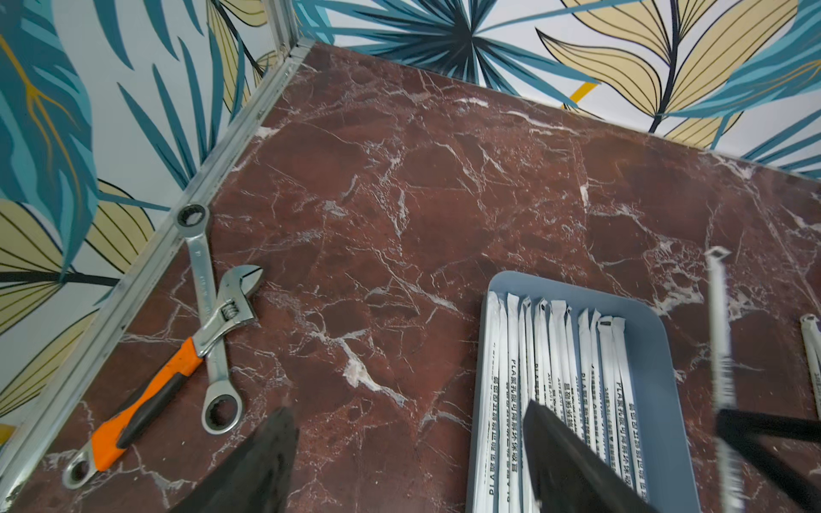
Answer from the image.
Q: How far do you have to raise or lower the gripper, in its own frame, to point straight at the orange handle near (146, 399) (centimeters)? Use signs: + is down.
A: 12.4
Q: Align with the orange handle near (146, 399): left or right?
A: left
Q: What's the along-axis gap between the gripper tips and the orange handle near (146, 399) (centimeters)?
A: 10.2
